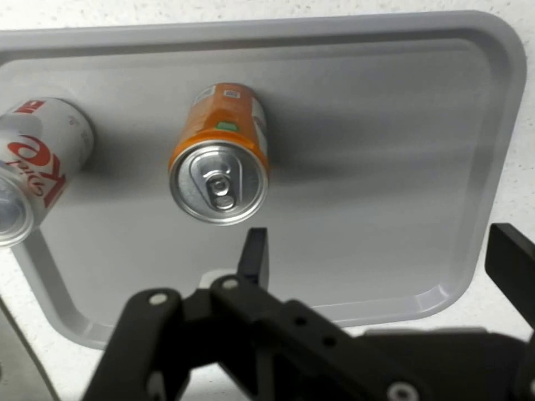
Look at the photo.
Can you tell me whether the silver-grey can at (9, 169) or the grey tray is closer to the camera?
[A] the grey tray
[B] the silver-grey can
[B]
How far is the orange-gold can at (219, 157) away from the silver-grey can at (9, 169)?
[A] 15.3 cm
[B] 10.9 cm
[B]
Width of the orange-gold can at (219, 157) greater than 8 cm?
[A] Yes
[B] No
[B]
